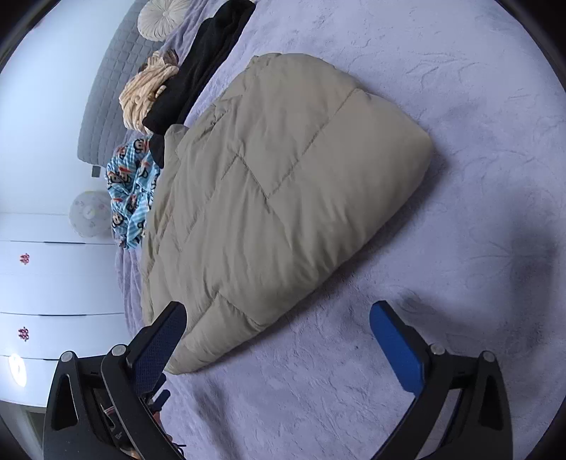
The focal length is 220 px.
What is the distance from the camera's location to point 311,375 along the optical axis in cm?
17.8

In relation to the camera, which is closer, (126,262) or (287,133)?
(287,133)

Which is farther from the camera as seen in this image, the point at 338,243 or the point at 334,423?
the point at 334,423

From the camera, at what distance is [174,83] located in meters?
0.439

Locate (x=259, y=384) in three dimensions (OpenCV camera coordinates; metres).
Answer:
(-0.021, 0.175, 0.230)

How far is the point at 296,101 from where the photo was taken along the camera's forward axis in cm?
13.4

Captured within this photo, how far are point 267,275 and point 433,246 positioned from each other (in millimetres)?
110

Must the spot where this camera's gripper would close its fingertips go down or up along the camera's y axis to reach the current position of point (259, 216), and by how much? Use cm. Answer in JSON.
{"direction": "up", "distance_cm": 5.4}

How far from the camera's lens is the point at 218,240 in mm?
171

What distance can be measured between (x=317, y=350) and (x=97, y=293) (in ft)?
6.951

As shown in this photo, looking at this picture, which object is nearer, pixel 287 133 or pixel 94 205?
pixel 287 133

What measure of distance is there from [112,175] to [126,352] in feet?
2.681

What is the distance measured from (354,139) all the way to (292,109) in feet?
0.196

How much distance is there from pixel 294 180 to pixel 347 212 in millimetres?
41

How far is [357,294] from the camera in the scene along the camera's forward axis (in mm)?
151

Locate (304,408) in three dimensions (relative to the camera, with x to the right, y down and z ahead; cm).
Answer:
(2.9, 17.3, 17.8)

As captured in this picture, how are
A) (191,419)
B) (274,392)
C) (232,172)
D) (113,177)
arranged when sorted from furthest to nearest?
(113,177)
(191,419)
(274,392)
(232,172)

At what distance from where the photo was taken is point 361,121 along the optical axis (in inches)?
4.03

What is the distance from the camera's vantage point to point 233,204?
16.5 centimetres

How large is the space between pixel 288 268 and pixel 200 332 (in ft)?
0.473

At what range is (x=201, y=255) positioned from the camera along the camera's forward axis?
188 mm

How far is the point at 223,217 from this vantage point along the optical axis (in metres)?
0.171

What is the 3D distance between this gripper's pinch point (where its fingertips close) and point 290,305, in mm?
32

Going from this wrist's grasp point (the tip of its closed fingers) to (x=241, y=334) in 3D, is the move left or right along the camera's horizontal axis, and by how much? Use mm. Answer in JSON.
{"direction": "left", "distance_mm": 33}

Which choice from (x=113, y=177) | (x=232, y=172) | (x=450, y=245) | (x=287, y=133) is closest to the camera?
(x=450, y=245)

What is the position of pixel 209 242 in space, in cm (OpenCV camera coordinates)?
(-5.7, 0.0, 17.9)

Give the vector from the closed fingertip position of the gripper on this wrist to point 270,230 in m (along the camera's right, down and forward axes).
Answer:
(-0.005, -0.044, 0.010)
